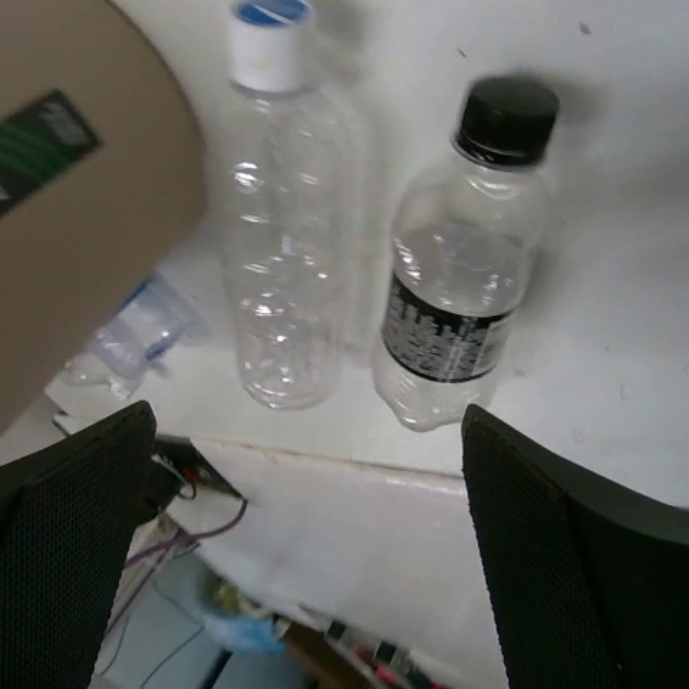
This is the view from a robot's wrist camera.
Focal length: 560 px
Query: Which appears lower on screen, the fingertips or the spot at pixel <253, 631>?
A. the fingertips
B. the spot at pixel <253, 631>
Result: B. the spot at pixel <253, 631>
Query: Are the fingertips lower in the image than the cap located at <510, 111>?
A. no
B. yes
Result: B. yes
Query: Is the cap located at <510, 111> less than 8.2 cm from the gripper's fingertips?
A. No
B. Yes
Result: A. No
